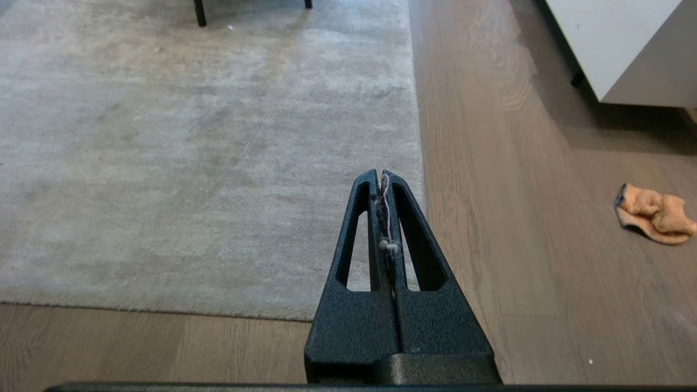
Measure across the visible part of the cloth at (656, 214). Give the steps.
Real size ~ 11.8 cm
Endpoints: (651, 239), (661, 193)
Size in pixels = sqrt((661 - 651)**2 + (239 - 193)**2) = 47 px
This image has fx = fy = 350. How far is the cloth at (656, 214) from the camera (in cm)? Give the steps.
Distance = focal length * real size / size in pixels = 350 * 11.8 / 47 = 87.9 cm
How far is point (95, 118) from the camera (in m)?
0.966
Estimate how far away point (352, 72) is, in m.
1.131
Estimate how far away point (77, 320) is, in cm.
68.9
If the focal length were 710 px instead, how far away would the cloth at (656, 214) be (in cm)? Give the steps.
Distance = focal length * real size / size in pixels = 710 * 11.8 / 47 = 178.3 cm
